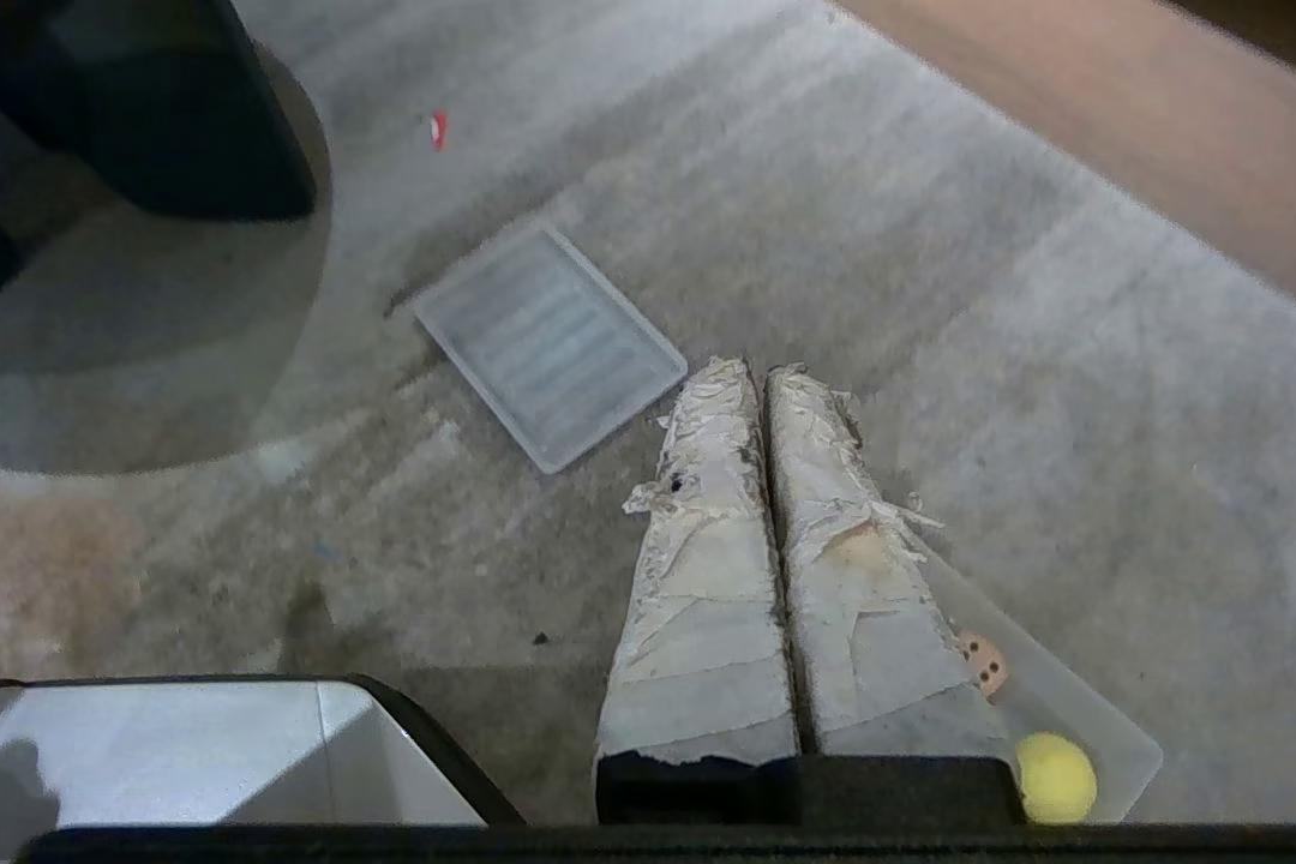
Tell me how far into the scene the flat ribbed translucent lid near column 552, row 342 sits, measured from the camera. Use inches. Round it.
32 in
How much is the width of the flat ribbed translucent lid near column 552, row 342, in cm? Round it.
18 cm
